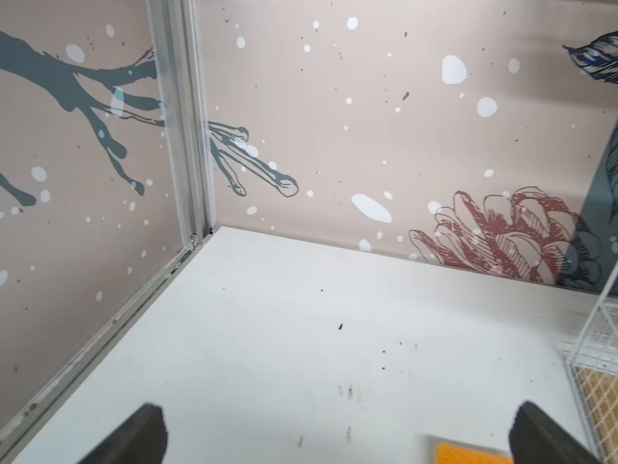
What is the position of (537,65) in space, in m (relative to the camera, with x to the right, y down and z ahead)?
(0.271, -0.184, 0.395)

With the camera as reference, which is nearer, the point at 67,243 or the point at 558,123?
the point at 67,243

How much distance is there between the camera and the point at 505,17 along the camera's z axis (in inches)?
15.01

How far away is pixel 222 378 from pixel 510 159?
1.379 ft

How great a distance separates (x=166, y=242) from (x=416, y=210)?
372mm

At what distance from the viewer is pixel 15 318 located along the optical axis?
0.35 metres

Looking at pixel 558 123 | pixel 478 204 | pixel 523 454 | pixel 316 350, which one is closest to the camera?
pixel 523 454

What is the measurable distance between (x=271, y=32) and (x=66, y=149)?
0.26m

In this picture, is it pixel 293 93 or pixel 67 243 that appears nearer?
pixel 67 243

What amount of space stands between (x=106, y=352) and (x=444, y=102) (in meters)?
0.46

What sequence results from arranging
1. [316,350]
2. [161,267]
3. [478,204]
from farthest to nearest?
[161,267]
[478,204]
[316,350]

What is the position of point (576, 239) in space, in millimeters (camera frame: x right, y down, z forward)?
(373, 9, 470)

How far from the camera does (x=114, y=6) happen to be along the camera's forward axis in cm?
38.6

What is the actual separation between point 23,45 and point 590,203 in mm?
638

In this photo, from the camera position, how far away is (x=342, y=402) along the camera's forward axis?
0.33m

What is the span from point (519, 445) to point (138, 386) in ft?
1.08

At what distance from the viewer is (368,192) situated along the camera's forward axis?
51.7cm

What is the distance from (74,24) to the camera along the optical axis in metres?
0.35

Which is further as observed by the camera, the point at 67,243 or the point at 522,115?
the point at 522,115

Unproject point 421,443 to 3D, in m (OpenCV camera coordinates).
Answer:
(0.094, 0.162, 0.297)

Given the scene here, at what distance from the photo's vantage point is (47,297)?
375 millimetres

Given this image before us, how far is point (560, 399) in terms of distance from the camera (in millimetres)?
330

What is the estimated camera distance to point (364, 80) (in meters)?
0.45
